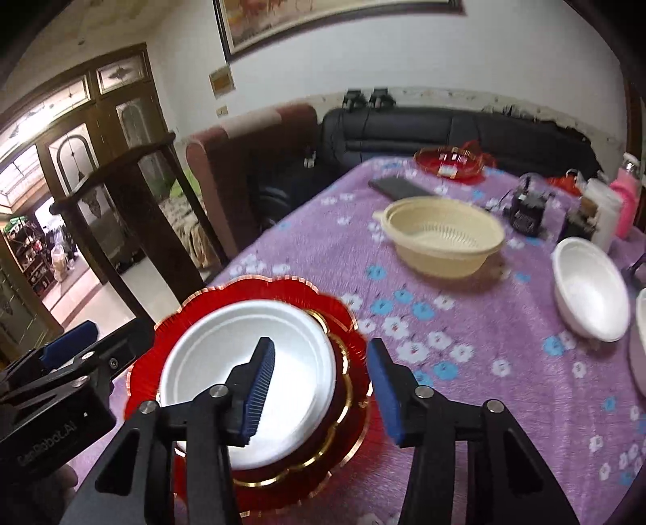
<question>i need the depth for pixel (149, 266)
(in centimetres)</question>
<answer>About 211.0 centimetres from the camera.</answer>
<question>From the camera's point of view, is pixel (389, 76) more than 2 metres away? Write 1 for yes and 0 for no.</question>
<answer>0</answer>
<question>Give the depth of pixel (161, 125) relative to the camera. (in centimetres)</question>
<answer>Maybe 219.2 centimetres.</answer>
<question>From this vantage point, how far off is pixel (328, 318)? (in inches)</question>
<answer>7.6 inches.</answer>
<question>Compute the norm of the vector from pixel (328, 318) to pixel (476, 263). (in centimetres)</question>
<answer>16.4 centimetres</answer>
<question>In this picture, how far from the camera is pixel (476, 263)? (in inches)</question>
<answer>Its depth is about 8.6 inches.</answer>
